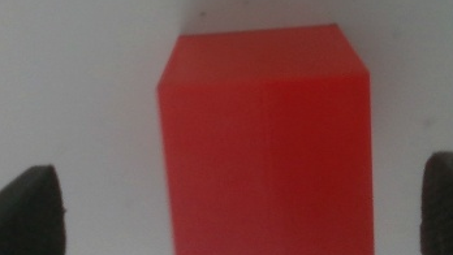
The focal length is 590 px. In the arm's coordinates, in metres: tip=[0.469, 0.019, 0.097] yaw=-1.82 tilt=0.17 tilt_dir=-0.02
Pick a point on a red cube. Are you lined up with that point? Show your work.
Red cube: at (264, 151)
Where the gripper would land: (252, 159)
Offset right in the picture ~ 0.004 m
Offset up in the picture ~ 0.002 m
Picture right, in the arm's axes = (cos(yaw), sin(yaw)) = (cos(-1.82), sin(-1.82)) = (-0.247, -0.969)
Picture up, in the arm's axes = (-sin(yaw), cos(yaw)) = (0.969, -0.247)
Move = offset right * picture right + offset up * picture up = 0.004 * (-0.247, -0.969) + 0.002 * (0.969, -0.247) = (0.001, -0.004) m
Target = tip + move = (0.469, 0.019) + (0.001, -0.004) = (0.470, 0.015) m
Distance to move = sqrt(0.001**2 + (-0.004)**2) = 0.004 m
Lined up (within 0.02 m)? 0.004 < 0.02, so yes
